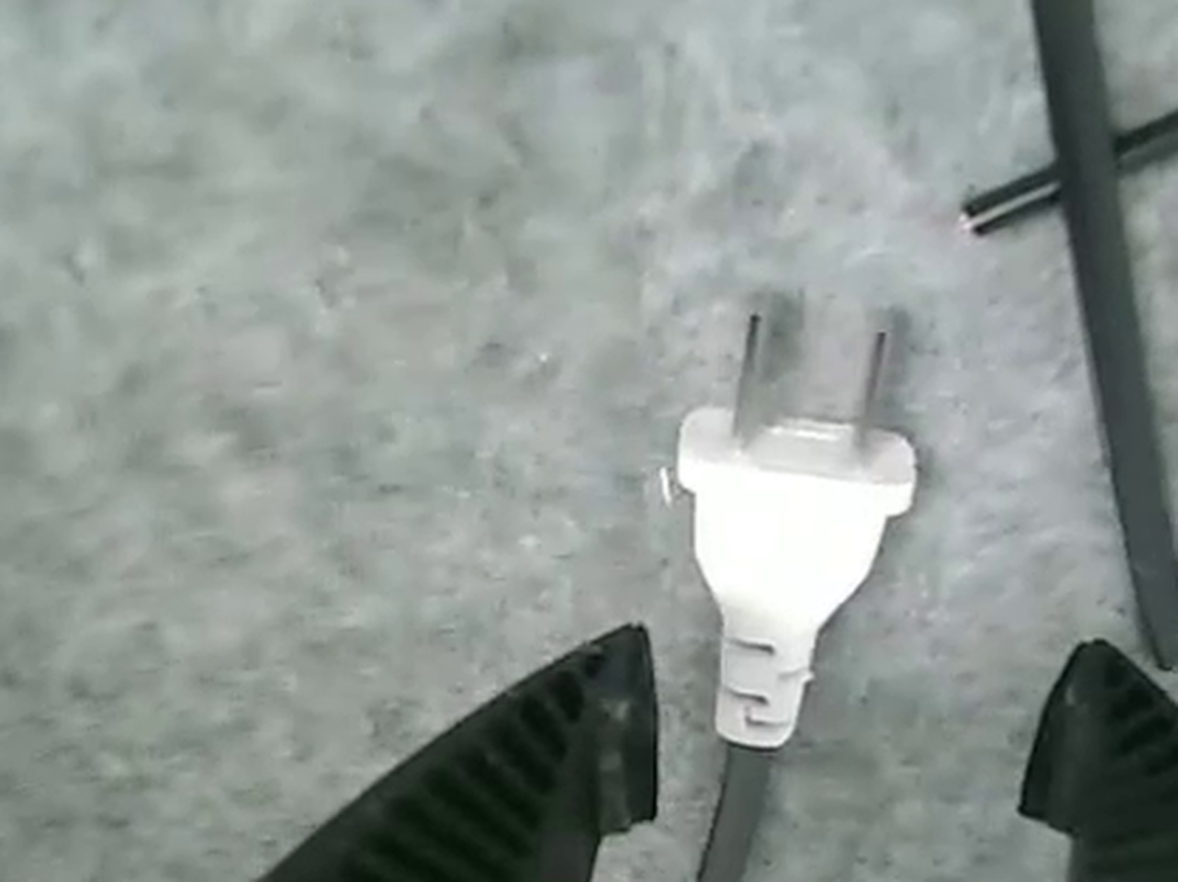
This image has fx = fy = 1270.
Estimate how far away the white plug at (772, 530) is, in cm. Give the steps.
True size ~ 2.3 cm
Endpoints: (694, 543), (903, 511)
Size in pixels = sqrt((903 - 694)**2 + (543 - 511)**2) = 211 px
Distance = focal length * true size / size in pixels = 1270 * 2.3 / 211 = 13.8 cm
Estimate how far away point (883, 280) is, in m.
0.131
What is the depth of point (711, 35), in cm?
12.0
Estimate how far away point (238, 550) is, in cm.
14.5
